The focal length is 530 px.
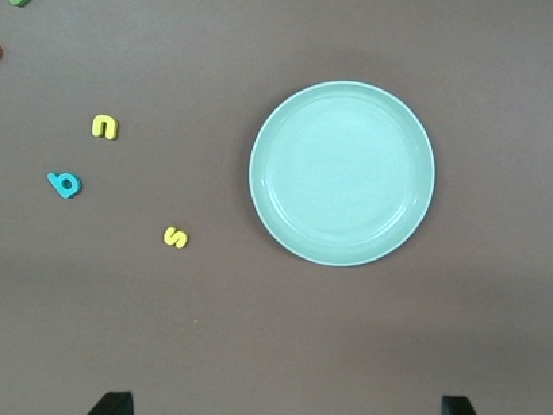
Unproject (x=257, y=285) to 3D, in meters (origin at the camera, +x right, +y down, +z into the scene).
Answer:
(-0.021, 0.091, 0.607)

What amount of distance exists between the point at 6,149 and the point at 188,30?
9.41 inches

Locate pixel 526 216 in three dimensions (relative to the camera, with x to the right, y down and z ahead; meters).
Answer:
(0.287, 0.011, 0.574)

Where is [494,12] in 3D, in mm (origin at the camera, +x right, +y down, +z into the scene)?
(233, -209, 542)

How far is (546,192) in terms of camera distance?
568 mm

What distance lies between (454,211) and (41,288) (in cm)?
48.1

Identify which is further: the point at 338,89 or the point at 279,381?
the point at 279,381

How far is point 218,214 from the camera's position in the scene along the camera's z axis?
0.596 meters

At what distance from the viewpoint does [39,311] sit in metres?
0.628

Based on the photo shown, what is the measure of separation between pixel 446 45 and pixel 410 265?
0.247 m

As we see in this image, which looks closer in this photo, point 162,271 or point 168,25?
point 168,25

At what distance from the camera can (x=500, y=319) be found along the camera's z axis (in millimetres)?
595

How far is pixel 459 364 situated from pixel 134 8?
0.542m

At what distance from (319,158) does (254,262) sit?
14.0 centimetres

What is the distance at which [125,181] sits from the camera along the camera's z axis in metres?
0.597

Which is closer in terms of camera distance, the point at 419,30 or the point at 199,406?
the point at 419,30

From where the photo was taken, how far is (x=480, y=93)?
556 millimetres

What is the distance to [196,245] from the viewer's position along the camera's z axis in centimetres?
60.4

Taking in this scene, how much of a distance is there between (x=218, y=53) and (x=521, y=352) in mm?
491

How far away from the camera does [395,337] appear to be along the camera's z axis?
60.7 centimetres

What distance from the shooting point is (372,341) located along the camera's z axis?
60.9cm
